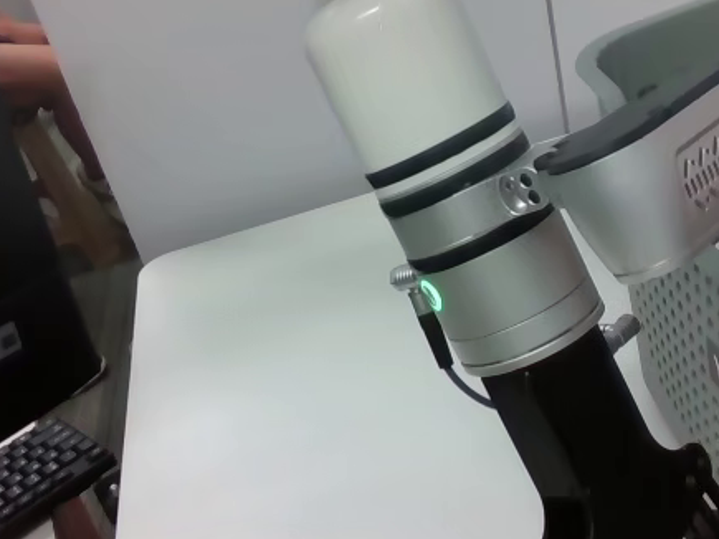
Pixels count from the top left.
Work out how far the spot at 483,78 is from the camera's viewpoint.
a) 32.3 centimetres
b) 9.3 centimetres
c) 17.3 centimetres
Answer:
a
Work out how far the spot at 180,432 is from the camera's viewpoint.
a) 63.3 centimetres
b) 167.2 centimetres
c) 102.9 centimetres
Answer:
a
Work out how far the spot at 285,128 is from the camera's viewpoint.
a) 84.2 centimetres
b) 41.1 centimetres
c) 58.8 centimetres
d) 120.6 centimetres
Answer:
a
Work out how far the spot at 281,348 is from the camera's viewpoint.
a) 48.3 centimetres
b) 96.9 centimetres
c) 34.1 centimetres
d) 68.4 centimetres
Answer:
d
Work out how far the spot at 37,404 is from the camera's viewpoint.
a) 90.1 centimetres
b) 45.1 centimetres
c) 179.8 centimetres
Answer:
a
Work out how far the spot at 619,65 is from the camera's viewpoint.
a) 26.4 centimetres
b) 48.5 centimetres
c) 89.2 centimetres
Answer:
b
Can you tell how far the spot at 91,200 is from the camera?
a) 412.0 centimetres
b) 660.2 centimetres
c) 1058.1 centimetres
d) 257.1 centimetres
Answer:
d
